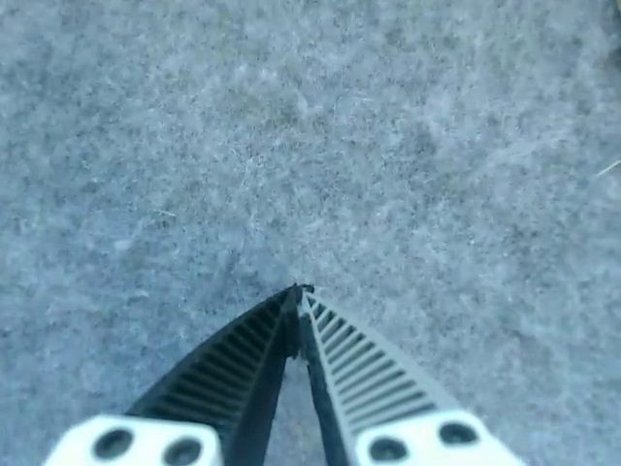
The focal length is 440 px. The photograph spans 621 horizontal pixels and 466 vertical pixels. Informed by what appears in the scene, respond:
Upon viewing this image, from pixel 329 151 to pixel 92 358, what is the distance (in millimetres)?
100

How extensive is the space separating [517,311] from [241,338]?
0.080m

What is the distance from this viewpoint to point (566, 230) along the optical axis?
0.129m

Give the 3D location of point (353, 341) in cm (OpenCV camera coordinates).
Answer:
(1.0, 2.4, 10.0)

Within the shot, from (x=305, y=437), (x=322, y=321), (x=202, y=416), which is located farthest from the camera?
(x=305, y=437)

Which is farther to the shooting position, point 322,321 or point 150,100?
point 150,100

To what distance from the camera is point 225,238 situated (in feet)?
0.457

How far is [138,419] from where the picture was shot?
7.6 cm

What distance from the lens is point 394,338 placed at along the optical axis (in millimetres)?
131

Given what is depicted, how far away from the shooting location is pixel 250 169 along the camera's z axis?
0.141 meters

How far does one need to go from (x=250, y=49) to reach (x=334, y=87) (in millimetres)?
31

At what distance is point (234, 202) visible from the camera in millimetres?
140

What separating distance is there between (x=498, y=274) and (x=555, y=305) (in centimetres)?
1.8

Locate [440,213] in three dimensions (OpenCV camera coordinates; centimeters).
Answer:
(4.0, -0.7, 13.3)

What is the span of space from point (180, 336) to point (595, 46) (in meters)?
0.156

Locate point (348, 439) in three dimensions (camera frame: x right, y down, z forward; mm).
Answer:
(7, 34, 74)

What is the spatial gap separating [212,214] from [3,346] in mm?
82

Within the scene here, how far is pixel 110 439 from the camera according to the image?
7.3 centimetres

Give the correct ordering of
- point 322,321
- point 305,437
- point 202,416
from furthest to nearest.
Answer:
point 305,437, point 322,321, point 202,416

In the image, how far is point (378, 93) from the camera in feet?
0.456

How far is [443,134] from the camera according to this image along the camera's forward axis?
0.445 feet

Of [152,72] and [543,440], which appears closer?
[543,440]
